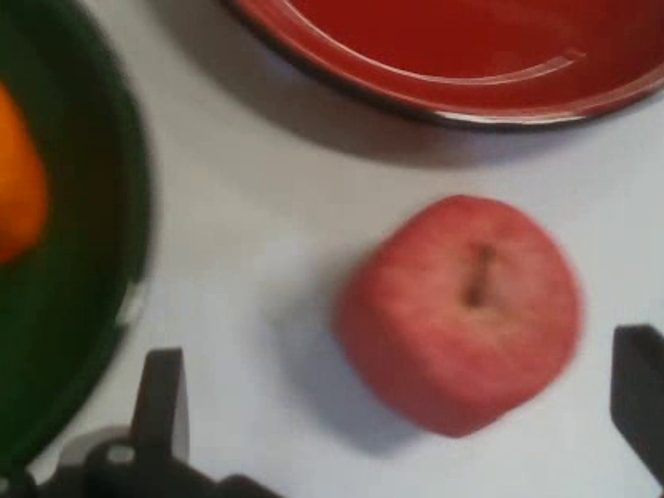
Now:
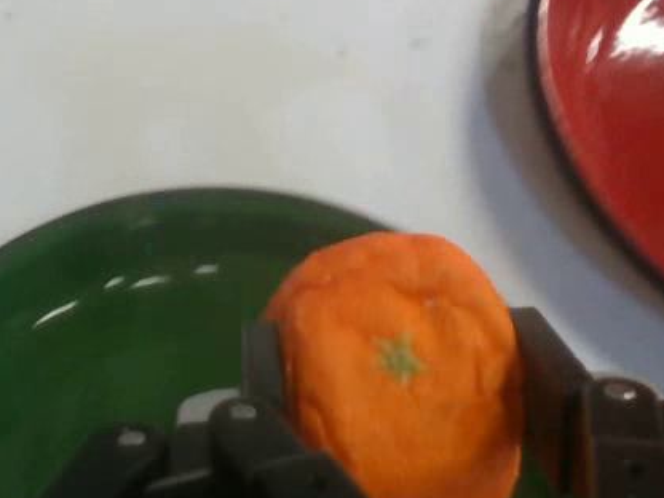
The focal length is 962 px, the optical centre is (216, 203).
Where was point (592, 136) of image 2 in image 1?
out of view
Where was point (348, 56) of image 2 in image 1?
out of view
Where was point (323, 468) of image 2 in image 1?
on the gripper
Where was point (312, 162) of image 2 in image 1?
out of view
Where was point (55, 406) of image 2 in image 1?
out of view
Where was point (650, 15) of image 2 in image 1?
out of view
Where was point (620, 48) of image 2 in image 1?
out of view
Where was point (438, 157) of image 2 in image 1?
out of view
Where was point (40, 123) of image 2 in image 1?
out of view
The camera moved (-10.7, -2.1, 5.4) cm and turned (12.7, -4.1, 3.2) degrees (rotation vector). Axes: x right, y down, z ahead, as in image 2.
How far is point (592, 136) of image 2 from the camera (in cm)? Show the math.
In image 1: out of view, so can't triangulate
Estimated depth ≈ 35.1 cm
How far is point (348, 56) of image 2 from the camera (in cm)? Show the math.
In image 1: out of view, so can't triangulate
Estimated depth ≈ 37.3 cm
